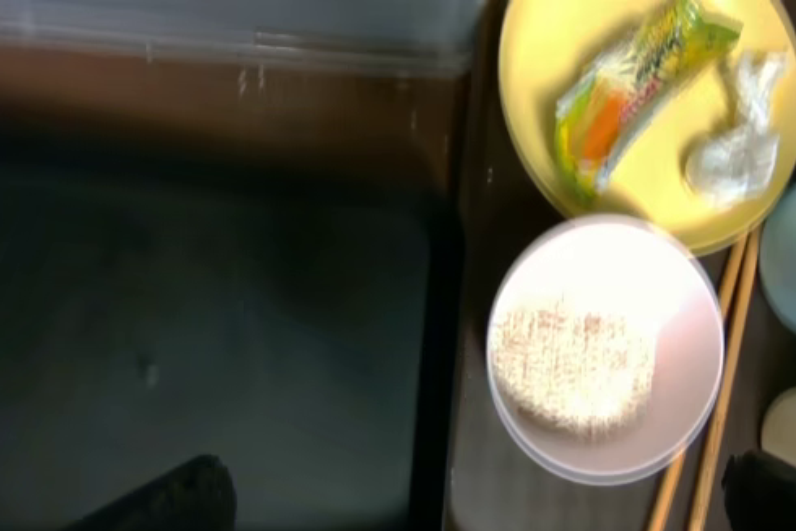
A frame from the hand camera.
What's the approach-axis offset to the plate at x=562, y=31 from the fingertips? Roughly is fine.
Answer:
25 centimetres
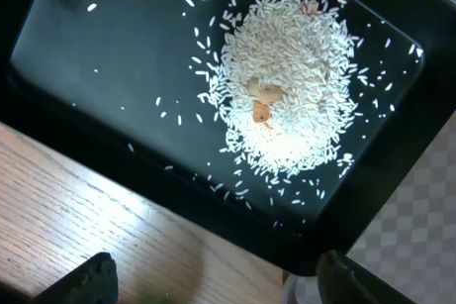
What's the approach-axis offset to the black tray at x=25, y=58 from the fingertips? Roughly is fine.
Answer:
15 centimetres
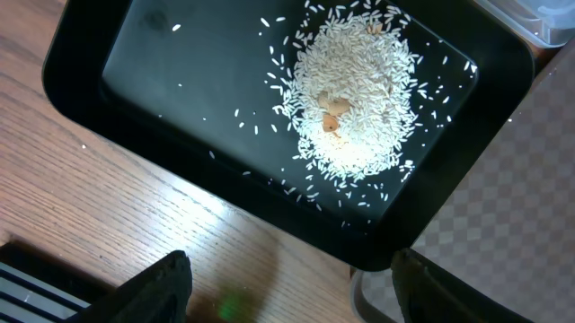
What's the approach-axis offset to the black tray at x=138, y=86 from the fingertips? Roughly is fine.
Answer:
15 centimetres
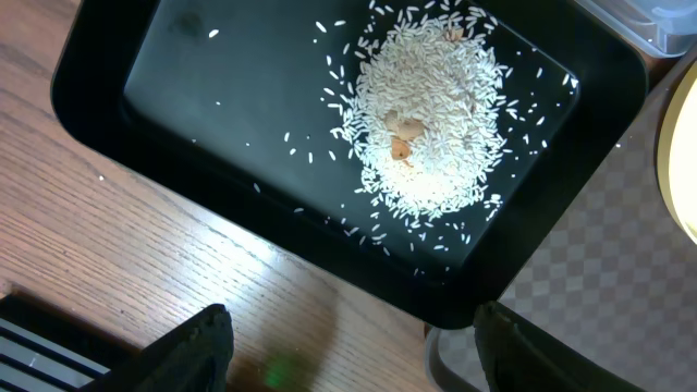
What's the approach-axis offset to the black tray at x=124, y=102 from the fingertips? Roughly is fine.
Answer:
15 centimetres
